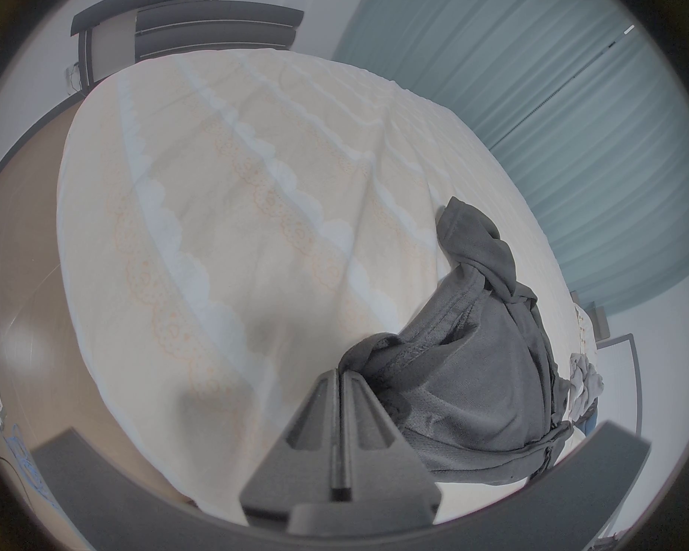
From where the picture was taken, pixel (393, 265) is about 5.2 in away.
The distance from the camera to pixel (382, 197) is 6.0 in.
As for pixel (299, 288) and pixel (316, 132), the farther away is pixel (316, 132).
